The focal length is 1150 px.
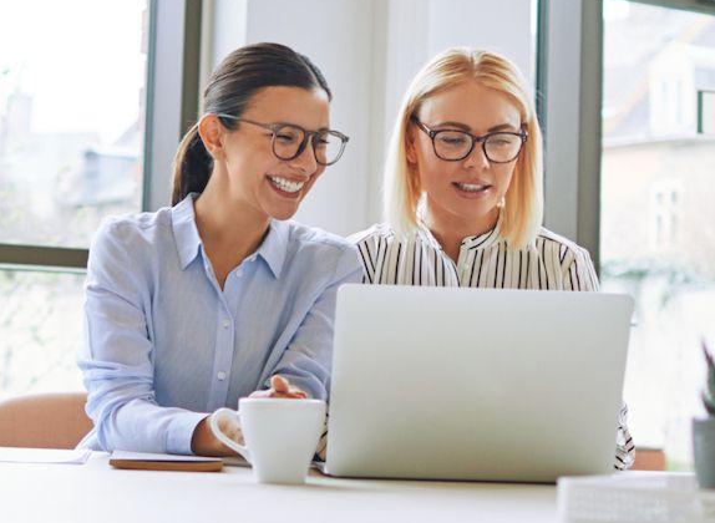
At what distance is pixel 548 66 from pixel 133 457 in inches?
85.7

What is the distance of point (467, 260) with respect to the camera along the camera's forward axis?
2184 mm

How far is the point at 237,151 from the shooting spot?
2.08 metres

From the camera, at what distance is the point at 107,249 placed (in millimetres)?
1945

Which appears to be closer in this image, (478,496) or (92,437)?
(478,496)

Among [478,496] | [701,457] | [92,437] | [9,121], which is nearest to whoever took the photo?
[701,457]

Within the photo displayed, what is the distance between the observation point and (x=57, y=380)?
9.76 ft

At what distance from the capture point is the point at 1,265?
2898mm

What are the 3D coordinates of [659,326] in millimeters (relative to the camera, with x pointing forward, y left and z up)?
(3473, -910, -197)

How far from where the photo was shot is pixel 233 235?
2.08m

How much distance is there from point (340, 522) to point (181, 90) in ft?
6.86

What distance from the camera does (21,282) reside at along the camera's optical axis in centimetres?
296

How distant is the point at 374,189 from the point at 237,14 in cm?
55

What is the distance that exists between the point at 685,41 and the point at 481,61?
5.21 feet

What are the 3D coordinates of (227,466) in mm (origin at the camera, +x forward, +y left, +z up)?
(1494, 169, -266)

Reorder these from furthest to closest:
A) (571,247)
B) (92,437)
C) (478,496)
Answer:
(571,247)
(92,437)
(478,496)

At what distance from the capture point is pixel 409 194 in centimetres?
222

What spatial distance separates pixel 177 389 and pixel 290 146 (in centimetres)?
47

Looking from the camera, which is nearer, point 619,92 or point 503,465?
point 503,465

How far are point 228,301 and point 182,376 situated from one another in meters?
0.15

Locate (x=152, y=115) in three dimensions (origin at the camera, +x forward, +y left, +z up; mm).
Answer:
(3069, 547, 391)

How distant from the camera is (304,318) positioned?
2014mm

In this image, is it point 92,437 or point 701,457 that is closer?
point 701,457
